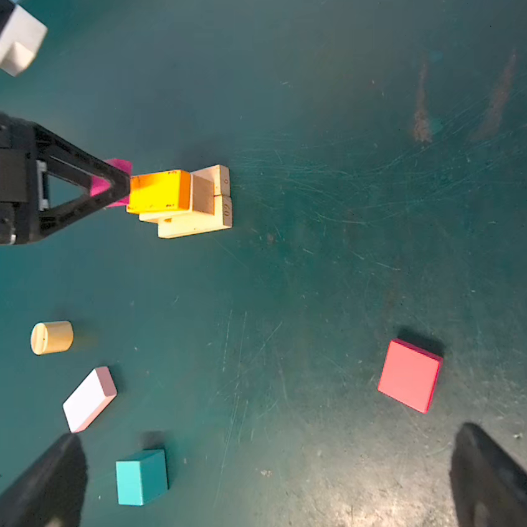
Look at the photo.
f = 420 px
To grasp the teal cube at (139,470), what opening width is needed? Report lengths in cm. 4.0 centimetres
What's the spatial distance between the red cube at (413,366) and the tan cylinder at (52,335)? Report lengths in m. 0.360 metres
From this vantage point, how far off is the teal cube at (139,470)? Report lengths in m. 0.342 metres
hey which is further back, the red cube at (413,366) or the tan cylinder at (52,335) The tan cylinder
